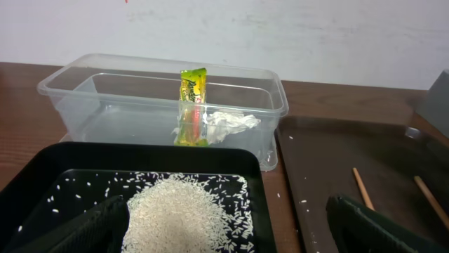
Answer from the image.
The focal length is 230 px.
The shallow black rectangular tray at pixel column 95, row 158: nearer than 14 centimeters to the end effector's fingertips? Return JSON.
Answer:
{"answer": false}
